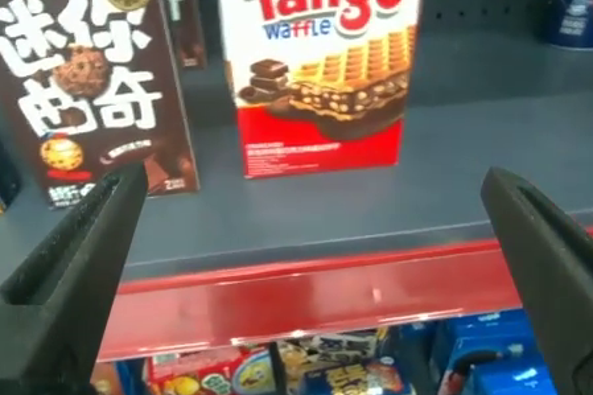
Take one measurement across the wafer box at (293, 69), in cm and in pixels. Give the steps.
True size ≈ 10.0 cm
Edge pixels: (227, 69), (411, 69)
Size in the image = 411 - 227 = 184 px
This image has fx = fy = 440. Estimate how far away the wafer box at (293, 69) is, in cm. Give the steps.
Depth = focal length * true size / size in the image = 440 * 10.0 / 184 = 23.9 cm
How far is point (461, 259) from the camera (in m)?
0.226
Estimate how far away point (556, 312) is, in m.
0.092
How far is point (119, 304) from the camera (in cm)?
21.6
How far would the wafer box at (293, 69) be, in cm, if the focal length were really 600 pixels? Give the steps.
Depth = focal length * true size / size in the image = 600 * 10.0 / 184 = 32.6 cm
